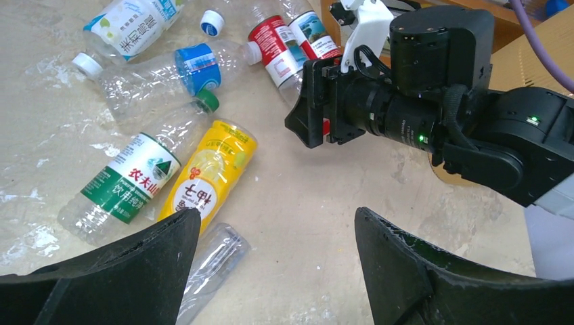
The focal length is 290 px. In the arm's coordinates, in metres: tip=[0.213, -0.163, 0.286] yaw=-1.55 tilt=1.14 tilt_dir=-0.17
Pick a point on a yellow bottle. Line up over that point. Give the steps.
Yellow bottle: at (210, 175)
Spot straight below the gripper: (210, 230)
Error right in the image ≈ -0.009 m
Error up in the image ≈ 0.063 m
Image right, in the arm's axes = (cos(yaw), sin(yaw)) = (cos(-1.55), sin(-1.55)) = (0.021, -1.000)
Image up, in the arm's axes = (-sin(yaw), cos(yaw)) = (1.000, 0.021)
Move = error right · image right + error up · image up = -0.009 · (0.021, -1.000) + 0.063 · (1.000, 0.021) = (0.063, 0.010) m
Goal = tip + move = (0.213, -0.163) + (0.063, 0.010) = (0.276, -0.153) m
Length of the move = √(0.063² + 0.010²) = 0.064 m
Lined up already (within 0.02 m)? 0.064 ≥ 0.02, so no
